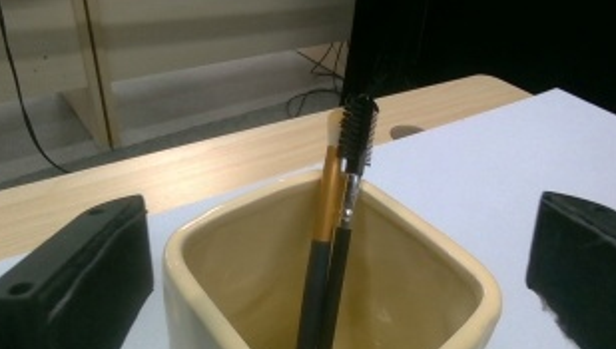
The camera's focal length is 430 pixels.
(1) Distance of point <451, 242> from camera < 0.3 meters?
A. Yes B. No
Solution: A
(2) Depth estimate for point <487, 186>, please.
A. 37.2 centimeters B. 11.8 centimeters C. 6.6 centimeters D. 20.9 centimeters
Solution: A
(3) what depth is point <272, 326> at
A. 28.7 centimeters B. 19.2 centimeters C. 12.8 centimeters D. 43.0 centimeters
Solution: B
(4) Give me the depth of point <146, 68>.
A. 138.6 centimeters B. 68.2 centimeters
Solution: A
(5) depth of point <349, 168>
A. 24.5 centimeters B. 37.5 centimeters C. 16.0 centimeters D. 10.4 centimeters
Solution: C
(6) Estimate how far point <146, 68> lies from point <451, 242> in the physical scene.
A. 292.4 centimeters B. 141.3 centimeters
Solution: B
